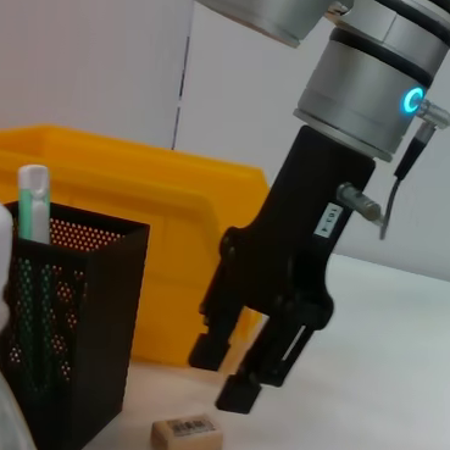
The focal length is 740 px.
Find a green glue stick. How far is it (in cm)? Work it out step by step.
Position in the image: (34, 220)
Edges: (18, 204), (49, 204)
Size in the image = 49 − 18 = 31 px
Physical size ≈ 1.5 cm
Distance from the camera = focal length × physical size / size in the image = 740 × 1.5 / 31 = 35.8 cm
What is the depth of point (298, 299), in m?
0.360
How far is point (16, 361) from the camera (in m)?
0.348
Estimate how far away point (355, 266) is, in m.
0.806
